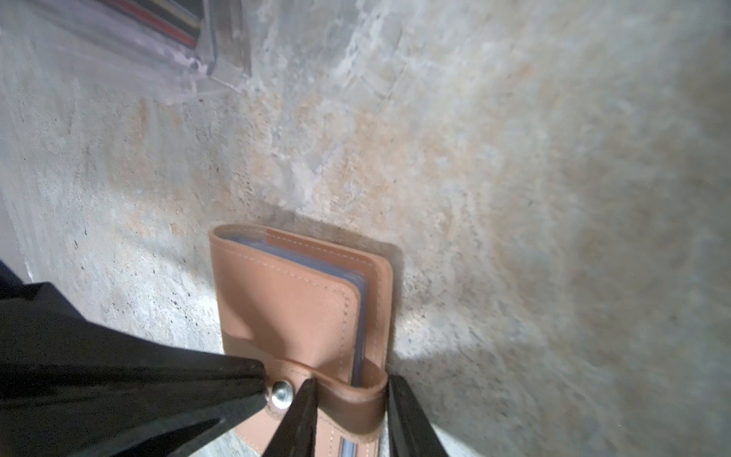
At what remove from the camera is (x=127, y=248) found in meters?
0.204

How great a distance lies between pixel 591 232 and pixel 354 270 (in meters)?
0.064

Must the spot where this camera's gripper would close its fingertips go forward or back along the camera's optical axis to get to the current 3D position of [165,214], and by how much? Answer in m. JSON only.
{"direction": "forward", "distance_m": 0.064}

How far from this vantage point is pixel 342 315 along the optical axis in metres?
0.088

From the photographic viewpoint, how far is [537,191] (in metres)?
0.061

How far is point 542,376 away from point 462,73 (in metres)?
0.077

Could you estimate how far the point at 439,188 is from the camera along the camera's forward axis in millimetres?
72

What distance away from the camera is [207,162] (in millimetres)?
124

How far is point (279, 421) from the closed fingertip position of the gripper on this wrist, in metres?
0.044

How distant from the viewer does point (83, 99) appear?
181mm

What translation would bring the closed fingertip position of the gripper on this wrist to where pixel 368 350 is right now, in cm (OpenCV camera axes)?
(0.7, -1.4, 0.1)

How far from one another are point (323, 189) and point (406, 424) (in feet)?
0.238

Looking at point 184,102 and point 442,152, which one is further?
point 184,102

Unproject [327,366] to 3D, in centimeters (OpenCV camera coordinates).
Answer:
(-0.9, 4.2, 9.5)

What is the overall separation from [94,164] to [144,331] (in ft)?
0.442

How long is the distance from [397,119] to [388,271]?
0.142 feet

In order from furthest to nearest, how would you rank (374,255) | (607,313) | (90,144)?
(90,144)
(374,255)
(607,313)

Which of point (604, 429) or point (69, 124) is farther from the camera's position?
point (69, 124)

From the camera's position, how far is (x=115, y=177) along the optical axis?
184mm

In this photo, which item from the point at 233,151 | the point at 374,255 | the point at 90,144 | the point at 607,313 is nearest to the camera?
the point at 607,313

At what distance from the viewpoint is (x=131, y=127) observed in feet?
0.509

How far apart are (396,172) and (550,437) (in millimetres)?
83

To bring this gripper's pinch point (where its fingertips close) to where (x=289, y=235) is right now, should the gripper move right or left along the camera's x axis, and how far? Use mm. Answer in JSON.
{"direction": "left", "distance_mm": 25}

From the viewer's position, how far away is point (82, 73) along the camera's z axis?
17.3 centimetres

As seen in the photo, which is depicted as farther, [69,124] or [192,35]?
[69,124]

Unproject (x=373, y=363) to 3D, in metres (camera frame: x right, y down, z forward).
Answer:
(0.007, 0.040, 0.094)

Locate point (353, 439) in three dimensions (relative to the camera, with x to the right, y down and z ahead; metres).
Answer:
(0.000, 0.066, 0.093)
